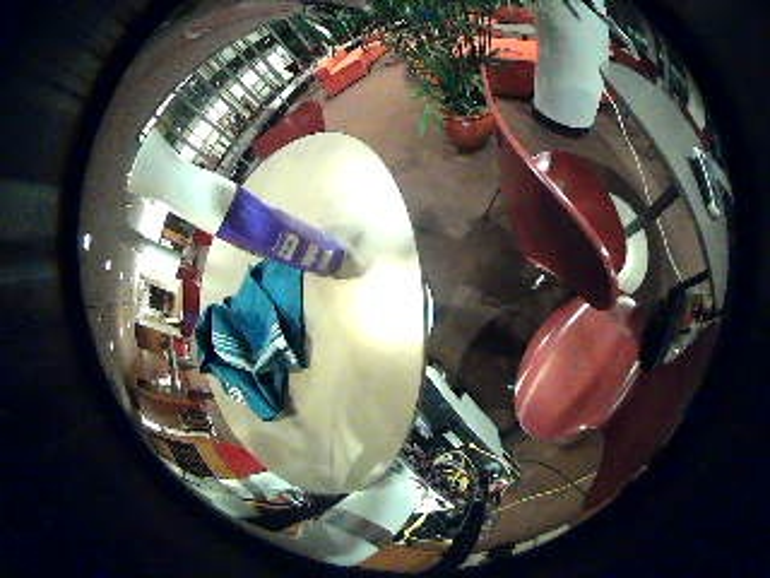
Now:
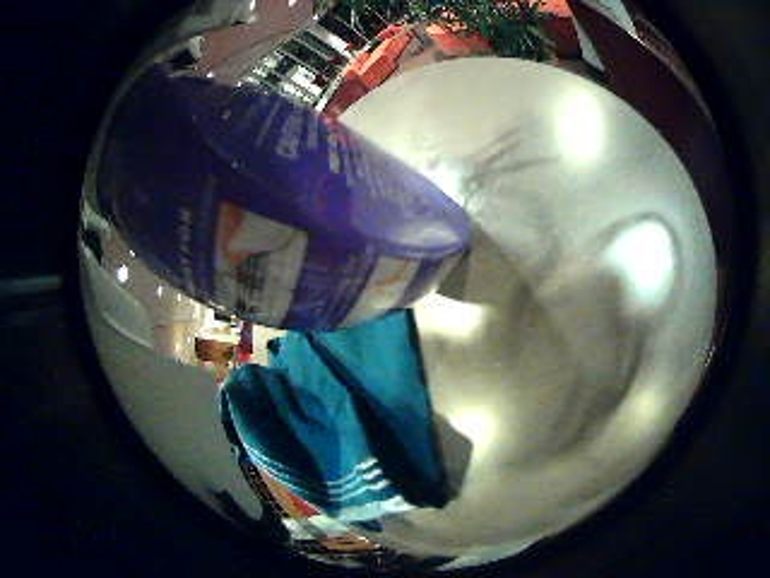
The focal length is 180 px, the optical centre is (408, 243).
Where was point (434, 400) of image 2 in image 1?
[303, 301]
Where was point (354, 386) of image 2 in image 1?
[276, 302]
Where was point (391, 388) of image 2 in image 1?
[289, 298]
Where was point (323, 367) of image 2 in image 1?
[263, 295]
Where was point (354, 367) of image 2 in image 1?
[277, 293]
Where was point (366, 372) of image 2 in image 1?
[281, 294]
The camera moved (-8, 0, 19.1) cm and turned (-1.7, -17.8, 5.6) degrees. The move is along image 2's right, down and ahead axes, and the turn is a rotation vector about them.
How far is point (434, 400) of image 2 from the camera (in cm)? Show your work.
In image 1: (303, 301)
Lens distortion: too large to triangulate
Depth by eye ≈ 8.1 cm
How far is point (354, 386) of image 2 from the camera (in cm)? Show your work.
In image 1: (276, 302)
Lens distortion: too large to triangulate
Depth by eye ≈ 10.8 cm
